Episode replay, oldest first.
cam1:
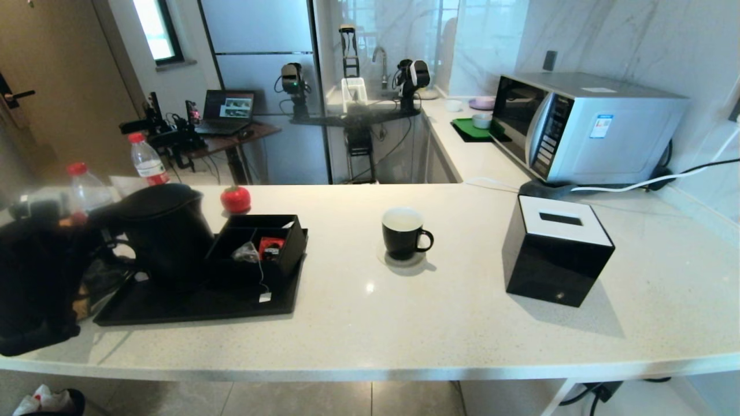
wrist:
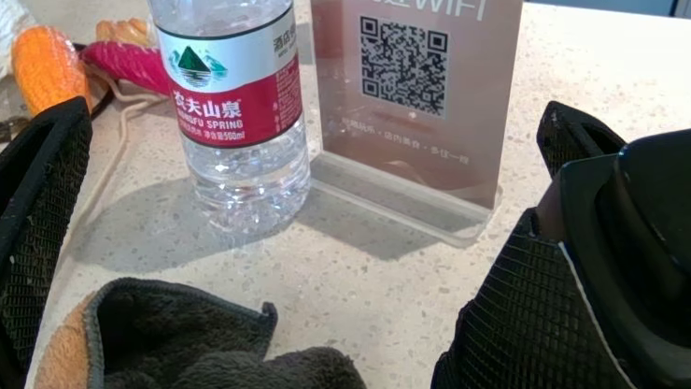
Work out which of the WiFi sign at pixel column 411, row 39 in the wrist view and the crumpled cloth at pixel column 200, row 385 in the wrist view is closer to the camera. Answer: The crumpled cloth
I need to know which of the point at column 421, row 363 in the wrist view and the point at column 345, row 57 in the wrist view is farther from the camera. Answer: The point at column 345, row 57 in the wrist view
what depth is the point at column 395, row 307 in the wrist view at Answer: Roughly 28.1 cm
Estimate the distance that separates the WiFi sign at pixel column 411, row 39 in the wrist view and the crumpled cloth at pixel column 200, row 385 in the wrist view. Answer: Roughly 17.1 cm
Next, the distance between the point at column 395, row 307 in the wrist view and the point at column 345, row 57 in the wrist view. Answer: Roughly 12.2 cm
